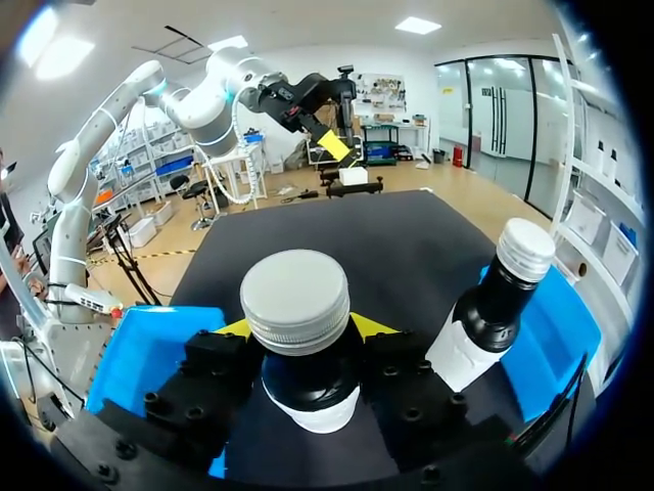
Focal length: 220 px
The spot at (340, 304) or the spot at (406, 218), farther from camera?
the spot at (406, 218)
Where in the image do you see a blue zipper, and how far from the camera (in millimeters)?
I don't see the blue zipper anywhere in the frame.
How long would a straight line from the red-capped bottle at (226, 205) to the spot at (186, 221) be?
I don't see a red-capped bottle.
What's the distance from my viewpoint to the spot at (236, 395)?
60 millimeters
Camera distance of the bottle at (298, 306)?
75 millimeters
